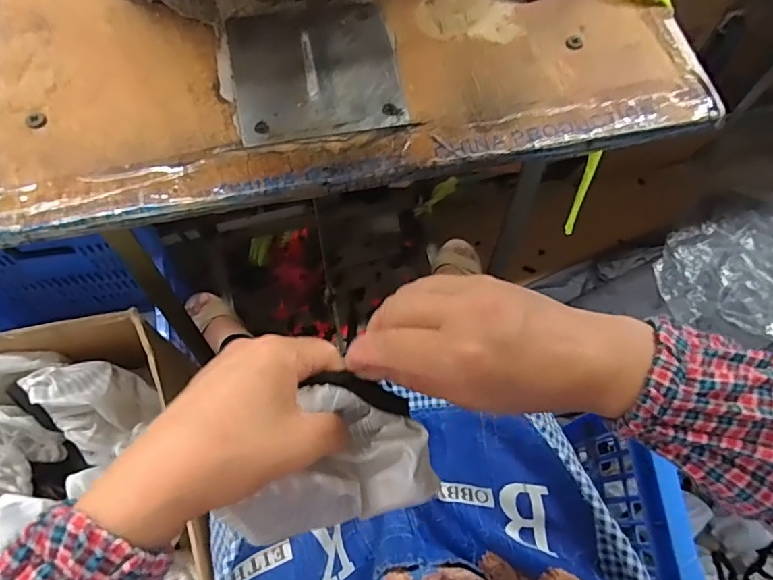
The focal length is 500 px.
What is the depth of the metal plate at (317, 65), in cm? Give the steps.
Opposite edges: (230, 81), (397, 58)
Real span ≈ 13.2 cm
Apparent span = √((397 - 230)² + (81 - 58)²) = 169 px
Distance from the camera = focal length × real span / apparent span = 500 × 13.2 / 169 = 39.1 cm
